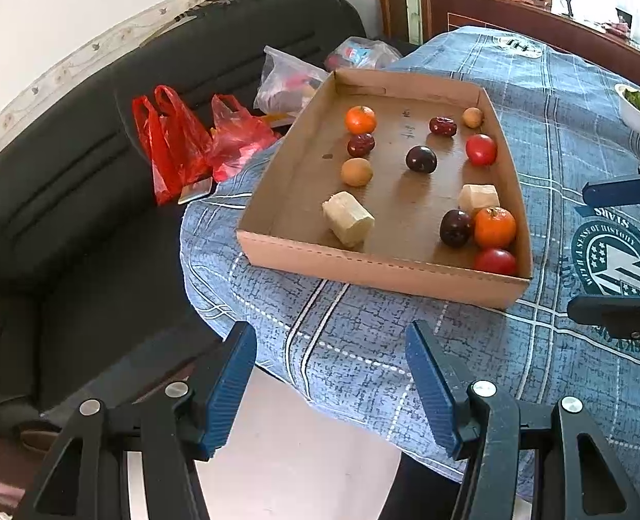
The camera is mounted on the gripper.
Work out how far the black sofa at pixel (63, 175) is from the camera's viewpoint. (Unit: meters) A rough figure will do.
0.77 m
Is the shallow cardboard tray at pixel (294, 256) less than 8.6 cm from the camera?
no
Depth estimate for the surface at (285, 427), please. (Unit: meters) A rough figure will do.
0.81 m
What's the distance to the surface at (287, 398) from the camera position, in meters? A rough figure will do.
0.86 m
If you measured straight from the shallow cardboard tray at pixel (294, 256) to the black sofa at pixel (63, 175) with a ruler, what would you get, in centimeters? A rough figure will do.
105 cm
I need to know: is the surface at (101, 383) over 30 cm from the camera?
yes
